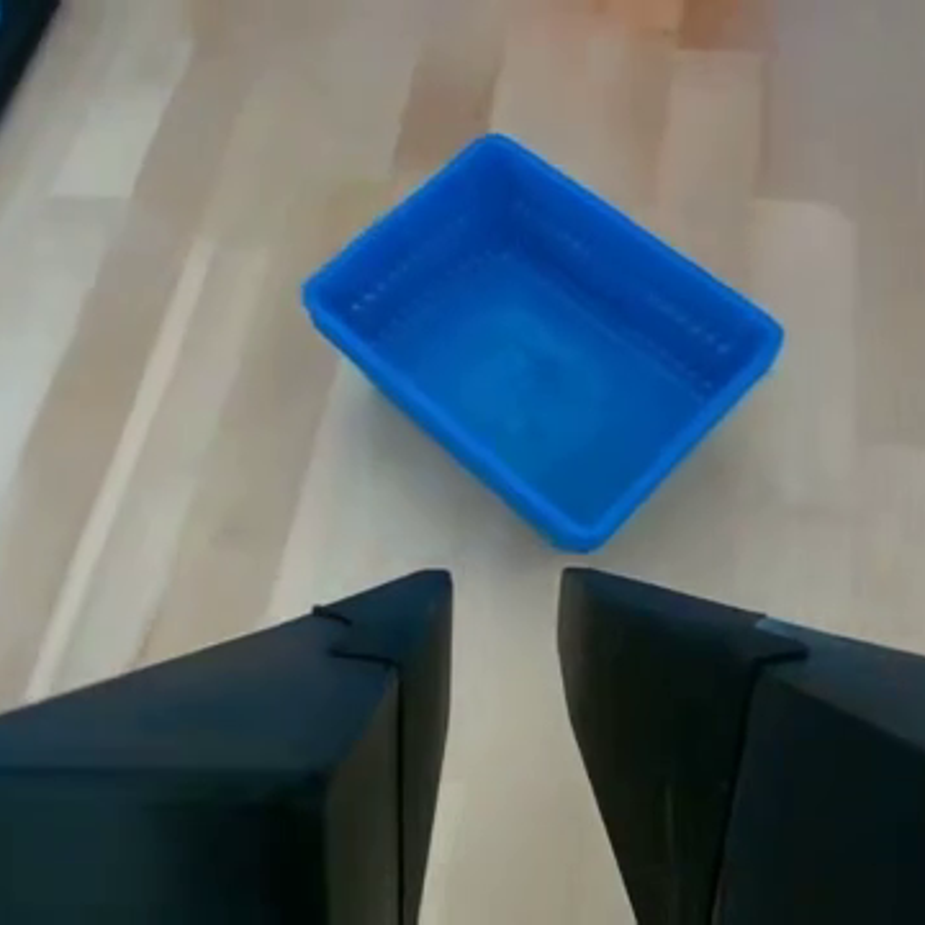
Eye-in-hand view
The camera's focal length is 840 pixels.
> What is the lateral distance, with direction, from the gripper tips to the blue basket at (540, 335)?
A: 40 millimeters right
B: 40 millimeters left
A: 40 millimeters right
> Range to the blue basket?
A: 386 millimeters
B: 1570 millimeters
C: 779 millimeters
A: 386 millimeters
